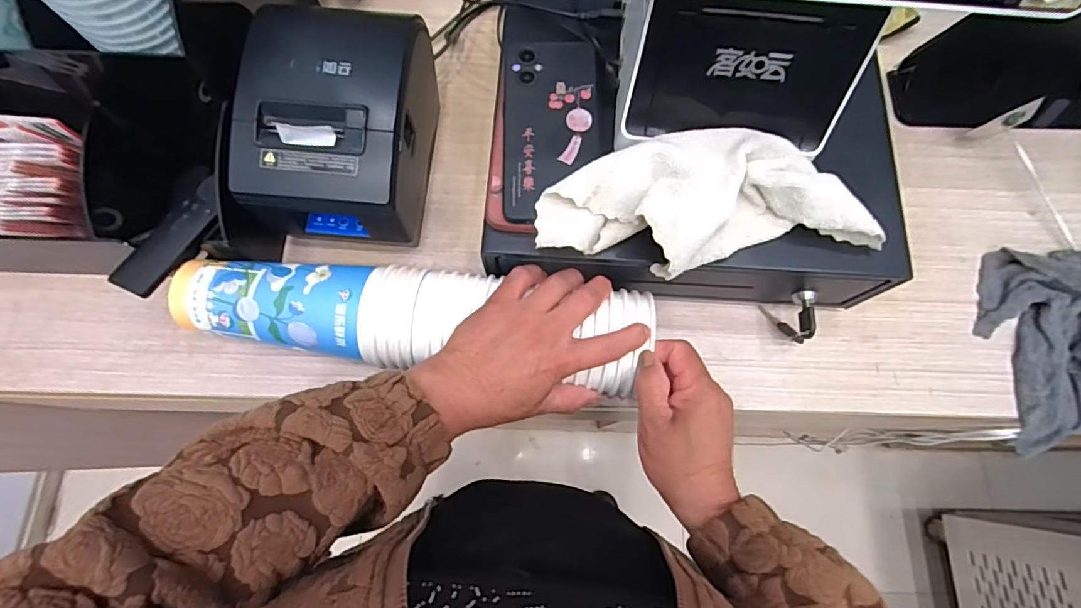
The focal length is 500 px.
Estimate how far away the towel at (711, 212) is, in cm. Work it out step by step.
Edge pixels: (534, 241), (855, 196)
Physical size across the line of sight: about 23.8 cm
Apparent size = sqrt((855 - 534)^2 + (241 - 196)^2) = 324 px
Distance from the camera = focal length * physical size / apparent size = 500 * 23.8 / 324 = 36.7 cm
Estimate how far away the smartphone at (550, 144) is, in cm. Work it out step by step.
Edge pixels: (532, 42), (532, 223)
Physical size across the line of sight: about 14.0 cm
Apparent size = 223 - 42 = 181 px
Distance from the camera = focal length * physical size / apparent size = 500 * 14.0 / 181 = 38.7 cm
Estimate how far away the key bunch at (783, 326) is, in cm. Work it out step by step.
Edge pixels: (758, 308), (814, 308)
Physical size across the line of sight: about 5.0 cm
Apparent size = 814 - 758 = 56 px
Distance from the camera = focal length * physical size / apparent size = 500 * 5.0 / 56 = 44.6 cm
